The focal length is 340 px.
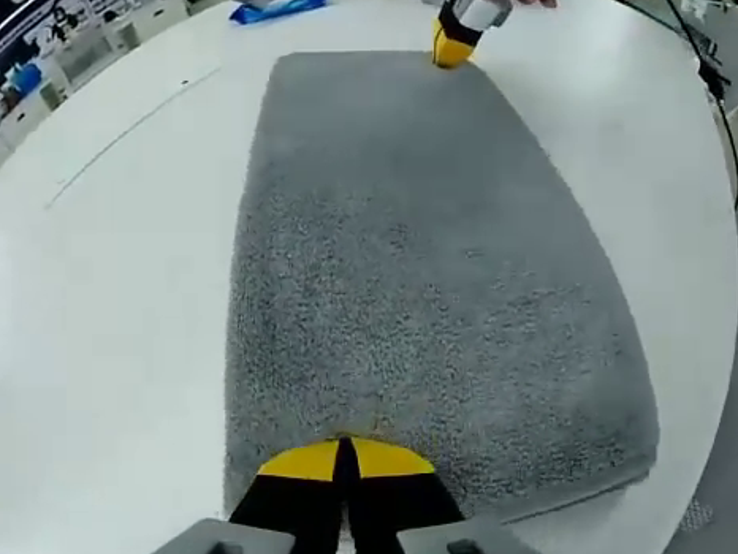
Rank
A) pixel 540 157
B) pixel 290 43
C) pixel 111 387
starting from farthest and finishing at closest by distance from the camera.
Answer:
1. pixel 290 43
2. pixel 540 157
3. pixel 111 387

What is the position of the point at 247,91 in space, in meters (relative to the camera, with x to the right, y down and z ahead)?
(-0.116, -0.182, 0.276)

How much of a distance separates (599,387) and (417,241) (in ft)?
0.330

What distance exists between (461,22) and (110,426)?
342 millimetres

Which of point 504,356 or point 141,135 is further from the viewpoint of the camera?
point 141,135

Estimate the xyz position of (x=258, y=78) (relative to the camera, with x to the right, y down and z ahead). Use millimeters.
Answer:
(-112, -206, 289)

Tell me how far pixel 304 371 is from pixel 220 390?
0.050 metres

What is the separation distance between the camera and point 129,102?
33.8 centimetres

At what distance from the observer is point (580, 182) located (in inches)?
7.11

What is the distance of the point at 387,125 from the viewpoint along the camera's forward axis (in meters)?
0.191

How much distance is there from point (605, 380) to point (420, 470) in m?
0.086

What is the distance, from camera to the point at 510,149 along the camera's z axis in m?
0.176

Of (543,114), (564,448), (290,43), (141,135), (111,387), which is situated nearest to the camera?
(564,448)

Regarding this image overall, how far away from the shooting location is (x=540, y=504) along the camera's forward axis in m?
0.088

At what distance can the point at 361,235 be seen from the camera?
5.88 inches

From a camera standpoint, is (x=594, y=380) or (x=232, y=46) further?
(x=232, y=46)

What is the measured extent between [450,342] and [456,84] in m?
0.202

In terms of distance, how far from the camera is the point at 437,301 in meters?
0.130

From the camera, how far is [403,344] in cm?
12.2

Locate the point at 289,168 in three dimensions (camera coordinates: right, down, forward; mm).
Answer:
(-44, -61, 177)

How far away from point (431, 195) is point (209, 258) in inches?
4.88

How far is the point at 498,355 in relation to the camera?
0.117 metres

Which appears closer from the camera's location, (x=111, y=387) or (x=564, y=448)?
(x=564, y=448)
